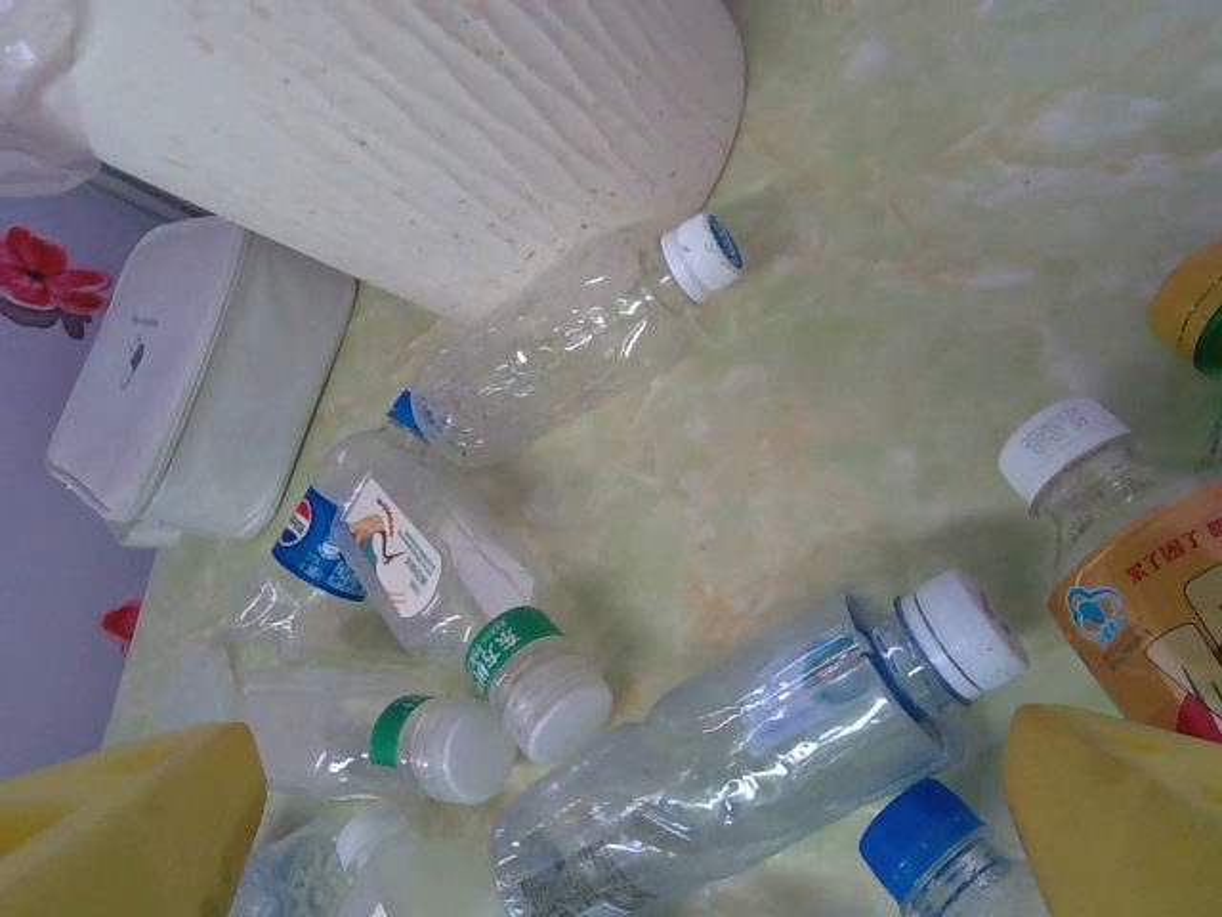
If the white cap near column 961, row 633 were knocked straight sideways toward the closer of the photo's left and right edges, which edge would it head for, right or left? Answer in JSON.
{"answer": "right"}
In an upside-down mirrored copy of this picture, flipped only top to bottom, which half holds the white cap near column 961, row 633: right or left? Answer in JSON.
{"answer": "right"}
